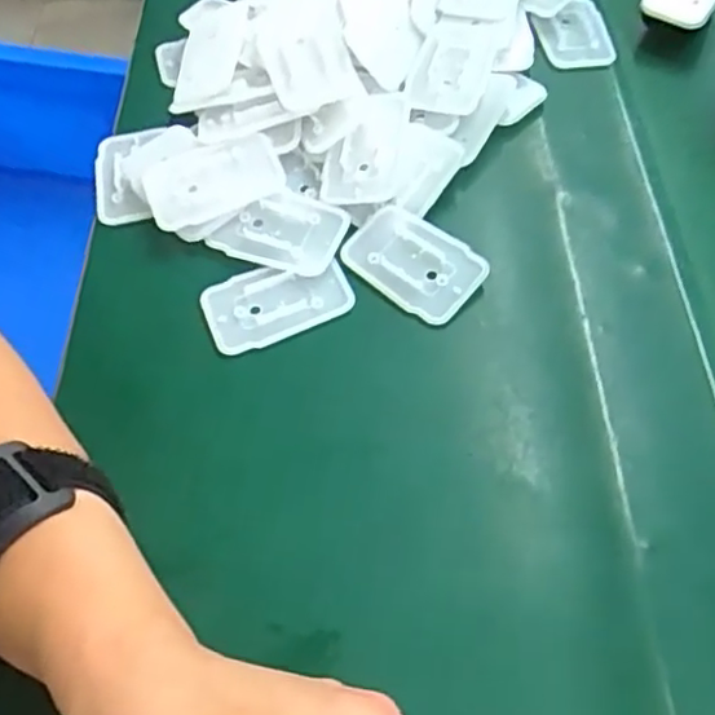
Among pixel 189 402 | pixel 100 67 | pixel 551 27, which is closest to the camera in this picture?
pixel 189 402

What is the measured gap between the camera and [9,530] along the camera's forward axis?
244mm

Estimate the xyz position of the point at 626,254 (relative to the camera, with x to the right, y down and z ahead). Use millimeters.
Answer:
(131, -50, 370)

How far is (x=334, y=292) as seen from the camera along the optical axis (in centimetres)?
37.9

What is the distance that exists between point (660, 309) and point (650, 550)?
0.115m

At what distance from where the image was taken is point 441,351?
1.170 ft

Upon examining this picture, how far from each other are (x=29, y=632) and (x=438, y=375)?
19.2 centimetres

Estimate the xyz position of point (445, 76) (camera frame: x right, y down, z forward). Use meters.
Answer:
(0.048, -0.154, 0.422)

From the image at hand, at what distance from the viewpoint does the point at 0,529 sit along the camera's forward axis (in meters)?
0.244

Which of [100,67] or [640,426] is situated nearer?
[640,426]

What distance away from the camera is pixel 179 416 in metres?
0.356

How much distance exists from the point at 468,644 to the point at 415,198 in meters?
0.215

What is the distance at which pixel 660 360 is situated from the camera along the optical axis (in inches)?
13.25

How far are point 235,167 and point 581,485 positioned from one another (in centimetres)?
23.6

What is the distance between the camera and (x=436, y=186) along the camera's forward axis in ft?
1.304

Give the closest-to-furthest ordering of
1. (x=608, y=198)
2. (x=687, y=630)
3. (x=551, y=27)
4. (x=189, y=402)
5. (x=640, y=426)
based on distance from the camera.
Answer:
1. (x=687, y=630)
2. (x=640, y=426)
3. (x=189, y=402)
4. (x=608, y=198)
5. (x=551, y=27)

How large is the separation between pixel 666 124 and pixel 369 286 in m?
0.213

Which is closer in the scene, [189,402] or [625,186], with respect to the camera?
[189,402]

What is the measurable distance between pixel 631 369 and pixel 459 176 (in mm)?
139

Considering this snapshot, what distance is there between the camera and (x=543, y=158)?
412mm

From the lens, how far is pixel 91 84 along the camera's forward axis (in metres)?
0.667

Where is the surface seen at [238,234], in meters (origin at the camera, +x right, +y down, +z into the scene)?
(-0.060, -0.063, 0.397)

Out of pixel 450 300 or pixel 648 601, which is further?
pixel 450 300
